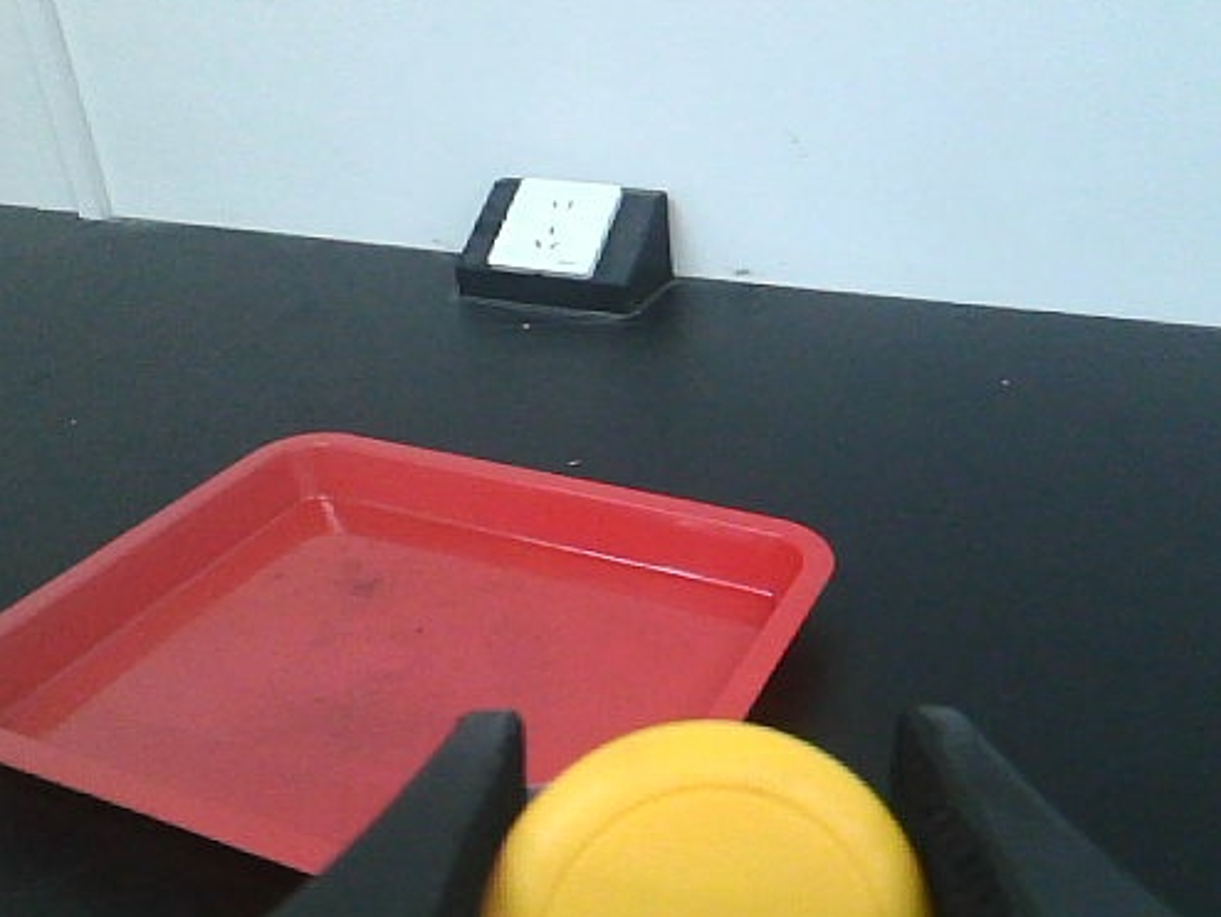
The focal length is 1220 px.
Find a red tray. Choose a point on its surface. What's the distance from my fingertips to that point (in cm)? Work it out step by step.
Where the fingertips would meet: at (705, 801), depth ≈ 12.0 cm
Red tray: at (245, 673), depth ≈ 55.2 cm
Ahead = object depth − fingertip depth = 55.2 − 12.0 = 43.2 cm
Right of the fingertips ≈ -20.6 cm
Down from the fingertips ≈ 4.9 cm
Distance = √(ahead² + right² + down²) = √(43.2² + (-20.6)² + 4.9²) = 48.1 cm
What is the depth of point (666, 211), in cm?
96.0
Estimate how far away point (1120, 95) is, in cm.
80.9
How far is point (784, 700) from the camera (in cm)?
52.7
